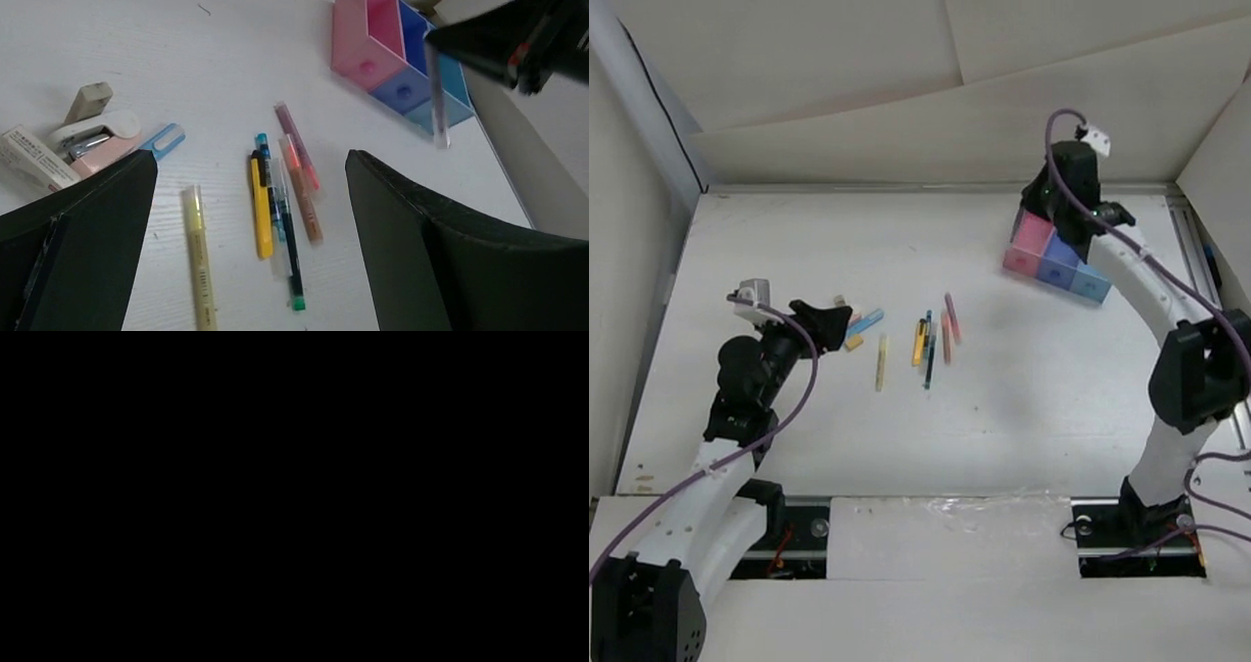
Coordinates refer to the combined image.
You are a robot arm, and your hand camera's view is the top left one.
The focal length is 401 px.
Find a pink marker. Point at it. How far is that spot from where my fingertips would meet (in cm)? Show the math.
Where the fingertips would meet: at (249, 157), depth ≈ 14.9 cm
Pink marker: at (295, 142), depth ≈ 43.9 cm
Ahead = object depth - fingertip depth = 43.9 - 14.9 = 29.0 cm
Right of the fingertips ≈ 3.9 cm
Down from the fingertips ≈ 1.5 cm
Total distance = √(ahead² + right² + down²) = √(29.0² + 3.9² + 1.5²) = 29.3 cm
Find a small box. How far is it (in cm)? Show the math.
Location: (29, 157)
Edges: (27, 173), (48, 148)
Apparent size = √((48 - 27)² + (173 - 148)²) = 33 px
Actual size ≈ 2.0 cm
Depth = focal length · actual size / apparent size = 401 · 2.0 / 33 = 24.3 cm
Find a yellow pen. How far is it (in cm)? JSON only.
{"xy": [260, 211], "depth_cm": 36.5}
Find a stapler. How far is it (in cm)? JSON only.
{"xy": [94, 131], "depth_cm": 29.7}
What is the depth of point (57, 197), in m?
0.096
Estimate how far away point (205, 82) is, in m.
0.415
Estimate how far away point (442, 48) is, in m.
0.373
